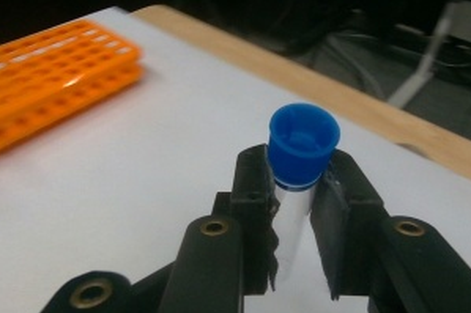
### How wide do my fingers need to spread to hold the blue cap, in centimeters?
1.6

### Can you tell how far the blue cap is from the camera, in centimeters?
8.5

